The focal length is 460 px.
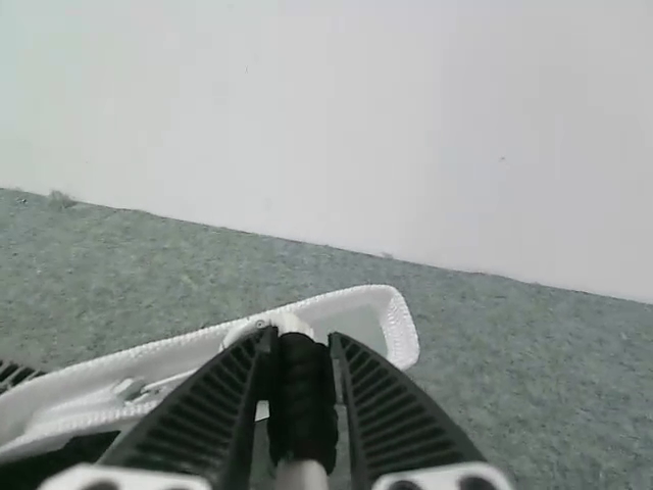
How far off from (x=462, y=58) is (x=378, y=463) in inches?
15.45

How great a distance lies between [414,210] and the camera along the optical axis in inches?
19.04

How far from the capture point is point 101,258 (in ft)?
1.50

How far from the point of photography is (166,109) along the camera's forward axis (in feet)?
1.54

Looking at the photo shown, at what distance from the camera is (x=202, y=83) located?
17.73 inches

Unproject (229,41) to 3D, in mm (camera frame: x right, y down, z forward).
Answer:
(-99, -189, 427)

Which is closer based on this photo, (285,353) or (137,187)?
(285,353)

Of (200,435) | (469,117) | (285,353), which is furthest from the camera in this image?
(469,117)

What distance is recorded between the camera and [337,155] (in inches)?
18.42

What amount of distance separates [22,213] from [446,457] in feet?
1.94

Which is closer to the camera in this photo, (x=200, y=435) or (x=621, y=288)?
(x=200, y=435)

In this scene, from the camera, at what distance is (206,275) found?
1.459 feet

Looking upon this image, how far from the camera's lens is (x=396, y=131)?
44.6cm

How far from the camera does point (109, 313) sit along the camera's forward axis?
390mm

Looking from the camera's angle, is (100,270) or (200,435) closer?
(200,435)

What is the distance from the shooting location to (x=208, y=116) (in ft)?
1.53

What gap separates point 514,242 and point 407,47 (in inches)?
8.84

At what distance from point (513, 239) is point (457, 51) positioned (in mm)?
197

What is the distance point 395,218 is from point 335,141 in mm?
104

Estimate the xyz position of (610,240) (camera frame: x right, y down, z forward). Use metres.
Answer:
(0.276, -0.005, 0.464)

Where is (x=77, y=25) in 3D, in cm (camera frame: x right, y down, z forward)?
(-24.7, -21.1, 43.9)

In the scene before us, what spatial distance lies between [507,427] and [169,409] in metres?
0.28

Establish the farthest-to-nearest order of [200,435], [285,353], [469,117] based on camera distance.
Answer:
1. [469,117]
2. [285,353]
3. [200,435]
